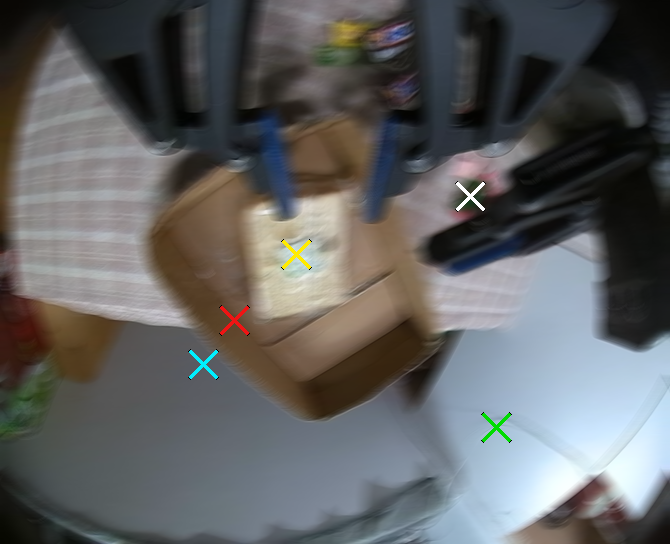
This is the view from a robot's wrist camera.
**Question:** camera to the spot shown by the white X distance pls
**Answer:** about 261 millimetres

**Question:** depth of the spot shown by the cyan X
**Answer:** about 689 millimetres

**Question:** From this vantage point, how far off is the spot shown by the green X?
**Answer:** about 433 millimetres

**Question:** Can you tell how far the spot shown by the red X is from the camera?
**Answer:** about 225 millimetres

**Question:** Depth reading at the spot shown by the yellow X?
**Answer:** about 195 millimetres

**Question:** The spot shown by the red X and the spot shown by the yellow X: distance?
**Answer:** about 91 millimetres

